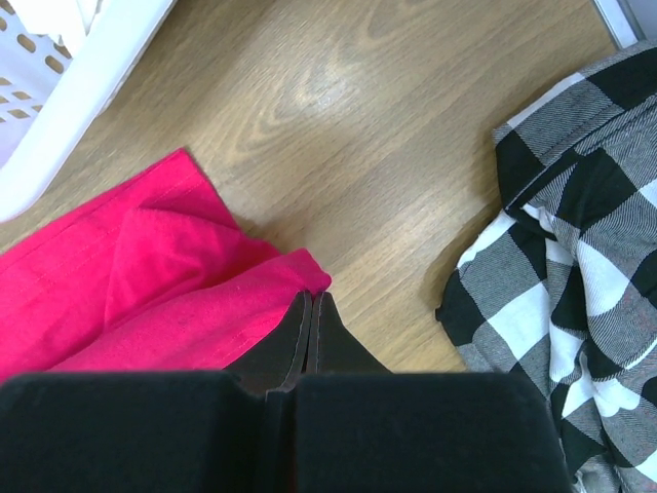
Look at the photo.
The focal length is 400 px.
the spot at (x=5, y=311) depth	25cm.
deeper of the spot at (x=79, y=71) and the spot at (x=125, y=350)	The spot at (x=125, y=350).
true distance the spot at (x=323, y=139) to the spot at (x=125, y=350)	17cm.
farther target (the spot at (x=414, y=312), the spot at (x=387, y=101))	The spot at (x=414, y=312).
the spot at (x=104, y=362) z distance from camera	23cm.
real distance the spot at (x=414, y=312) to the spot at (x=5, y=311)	26cm.
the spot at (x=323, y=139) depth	23cm.
